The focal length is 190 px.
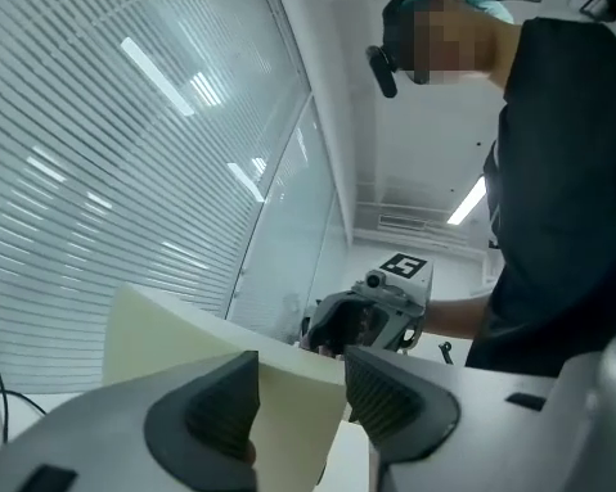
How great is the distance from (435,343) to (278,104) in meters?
4.22

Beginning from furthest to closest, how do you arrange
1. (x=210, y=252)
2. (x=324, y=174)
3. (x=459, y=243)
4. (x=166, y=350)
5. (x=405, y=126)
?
1. (x=459, y=243)
2. (x=405, y=126)
3. (x=324, y=174)
4. (x=210, y=252)
5. (x=166, y=350)

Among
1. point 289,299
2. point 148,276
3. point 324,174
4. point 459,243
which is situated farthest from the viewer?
point 459,243

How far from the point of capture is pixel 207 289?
2.022 feet

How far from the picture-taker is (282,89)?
33.16 inches

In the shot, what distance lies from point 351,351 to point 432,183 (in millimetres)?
3507

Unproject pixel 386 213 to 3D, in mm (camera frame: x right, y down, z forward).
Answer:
(1549, -638, 3687)

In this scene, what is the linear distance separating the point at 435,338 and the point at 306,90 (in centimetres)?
417.9

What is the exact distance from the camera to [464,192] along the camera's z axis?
267.4 centimetres

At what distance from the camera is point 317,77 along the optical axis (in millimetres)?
1086

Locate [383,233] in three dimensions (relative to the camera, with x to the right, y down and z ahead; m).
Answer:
(1.487, -0.255, 3.684)

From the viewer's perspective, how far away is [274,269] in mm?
1061

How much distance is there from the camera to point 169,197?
17.38 inches

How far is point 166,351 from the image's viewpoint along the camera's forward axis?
11.8cm

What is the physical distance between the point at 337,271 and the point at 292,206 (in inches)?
80.70

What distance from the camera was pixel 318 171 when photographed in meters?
1.51

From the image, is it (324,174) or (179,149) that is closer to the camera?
(179,149)

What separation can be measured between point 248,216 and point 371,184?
2.99m

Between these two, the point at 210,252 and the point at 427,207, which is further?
the point at 427,207

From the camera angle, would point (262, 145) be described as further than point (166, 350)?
Yes

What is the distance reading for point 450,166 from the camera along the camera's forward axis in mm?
2367

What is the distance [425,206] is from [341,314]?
12.677ft

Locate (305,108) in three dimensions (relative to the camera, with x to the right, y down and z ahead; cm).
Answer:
(-0.9, -88.2, 109.7)
